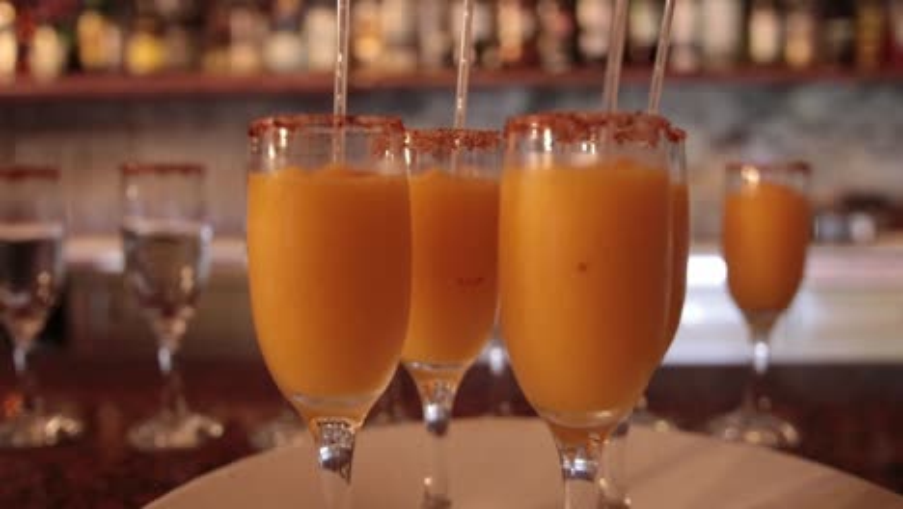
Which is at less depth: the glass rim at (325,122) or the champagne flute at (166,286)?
glass rim

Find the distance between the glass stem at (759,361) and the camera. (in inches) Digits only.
35.0

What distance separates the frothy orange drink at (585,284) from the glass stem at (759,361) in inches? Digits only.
12.7

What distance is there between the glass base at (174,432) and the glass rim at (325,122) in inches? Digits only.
9.8

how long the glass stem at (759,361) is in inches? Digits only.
2.3

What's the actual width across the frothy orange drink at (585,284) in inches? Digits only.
2.6

